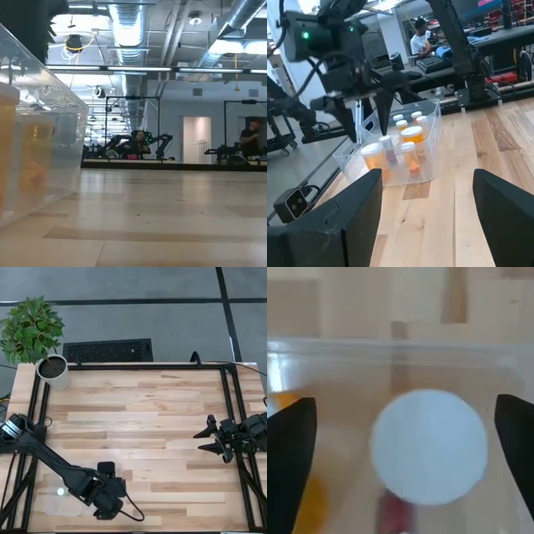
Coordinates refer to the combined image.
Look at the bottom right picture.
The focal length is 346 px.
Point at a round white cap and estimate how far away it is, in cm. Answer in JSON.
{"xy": [430, 446], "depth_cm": 12.8}
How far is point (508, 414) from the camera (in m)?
0.095
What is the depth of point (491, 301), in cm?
20.1
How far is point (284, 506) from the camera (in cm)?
8.0
